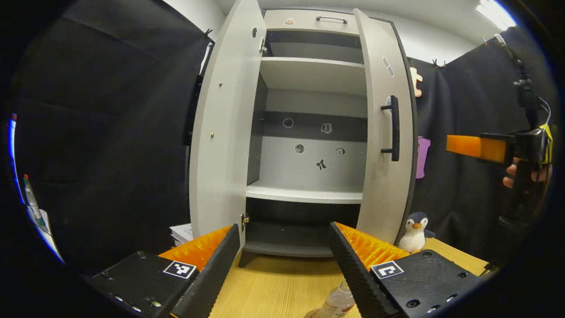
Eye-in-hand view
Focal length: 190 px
**Question:** Is the spot at (x=316, y=235) in excess of 830 millimetres from the lens?
**Answer:** no

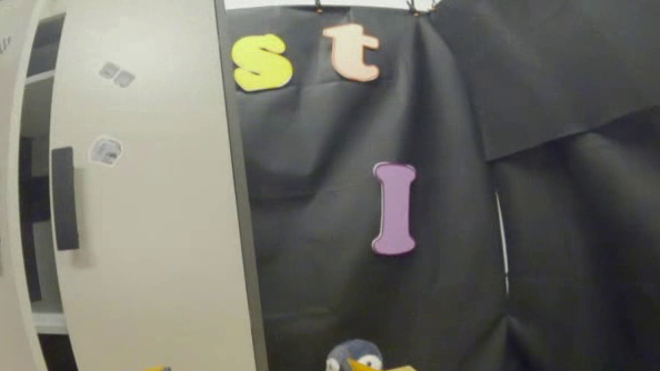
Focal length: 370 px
**Question:** Is the spot at (x=307, y=38) in excess of 2000 millimetres from the lens?
**Answer:** no

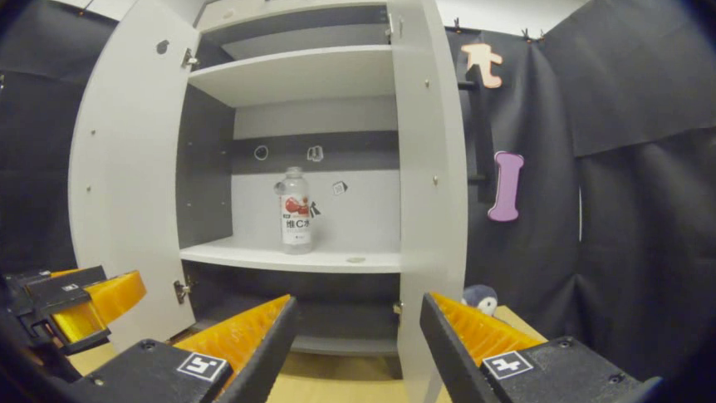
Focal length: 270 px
**Question:** Is the spot at (x=284, y=74) in excess of 200 millimetres from the lens?
**Answer:** yes

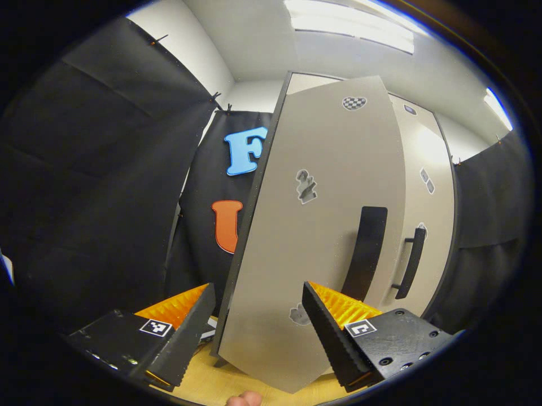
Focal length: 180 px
**Question:** Is the spot at (x=351, y=318) in excess of 200 millimetres from the lens?
**Answer:** no

